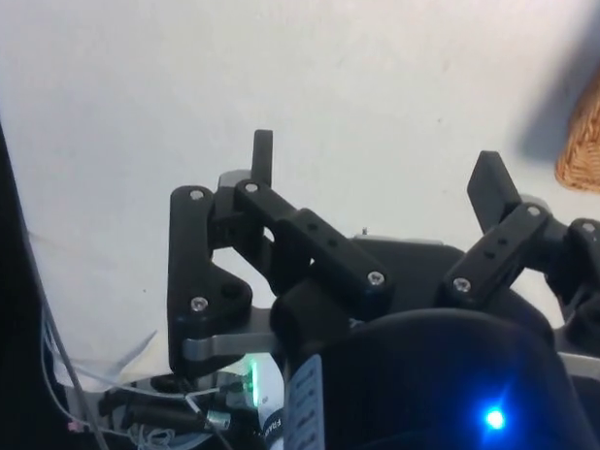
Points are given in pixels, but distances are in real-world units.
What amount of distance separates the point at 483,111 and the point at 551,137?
0.294 feet

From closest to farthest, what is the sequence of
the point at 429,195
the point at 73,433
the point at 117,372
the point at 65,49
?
the point at 65,49, the point at 429,195, the point at 117,372, the point at 73,433

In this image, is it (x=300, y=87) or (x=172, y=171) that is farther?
(x=172, y=171)

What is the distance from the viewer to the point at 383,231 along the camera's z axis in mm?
706

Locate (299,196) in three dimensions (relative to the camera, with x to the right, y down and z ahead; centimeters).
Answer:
(-0.1, -3.2, 65.5)

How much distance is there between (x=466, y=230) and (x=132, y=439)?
24.95 inches

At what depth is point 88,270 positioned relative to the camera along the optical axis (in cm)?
71.2

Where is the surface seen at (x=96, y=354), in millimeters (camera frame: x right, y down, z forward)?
(-287, 183, 835)

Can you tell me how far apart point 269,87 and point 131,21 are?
13.1 centimetres

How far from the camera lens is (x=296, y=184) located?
25.36 inches

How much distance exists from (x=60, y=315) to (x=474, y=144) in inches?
21.69

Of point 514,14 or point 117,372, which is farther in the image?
point 117,372

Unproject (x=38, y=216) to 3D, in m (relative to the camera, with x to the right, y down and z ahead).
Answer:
(-0.283, -0.009, 0.646)

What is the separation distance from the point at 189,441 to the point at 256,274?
400mm

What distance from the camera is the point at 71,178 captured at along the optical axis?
2.012 ft

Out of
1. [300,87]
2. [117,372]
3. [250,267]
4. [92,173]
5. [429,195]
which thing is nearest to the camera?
[300,87]

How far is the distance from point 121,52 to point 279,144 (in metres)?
0.171

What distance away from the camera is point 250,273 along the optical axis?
0.740 meters

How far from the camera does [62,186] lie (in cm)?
61.9

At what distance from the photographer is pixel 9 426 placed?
96.4 cm

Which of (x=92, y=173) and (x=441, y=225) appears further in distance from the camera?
(x=441, y=225)

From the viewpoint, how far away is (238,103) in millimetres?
565

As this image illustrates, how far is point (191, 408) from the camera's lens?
0.936 metres
